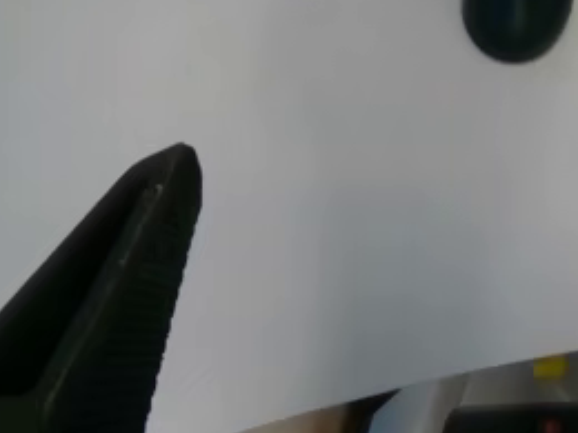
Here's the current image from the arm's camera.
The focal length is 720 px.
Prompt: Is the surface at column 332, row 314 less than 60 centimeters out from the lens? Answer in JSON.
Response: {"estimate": true}

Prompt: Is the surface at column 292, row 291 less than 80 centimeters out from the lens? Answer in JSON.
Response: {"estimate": true}

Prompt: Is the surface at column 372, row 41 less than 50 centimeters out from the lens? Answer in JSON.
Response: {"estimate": true}

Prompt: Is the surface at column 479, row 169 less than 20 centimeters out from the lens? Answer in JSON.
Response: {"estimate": false}

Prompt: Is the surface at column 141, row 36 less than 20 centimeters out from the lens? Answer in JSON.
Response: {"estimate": false}

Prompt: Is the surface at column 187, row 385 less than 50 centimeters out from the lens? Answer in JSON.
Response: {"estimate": true}

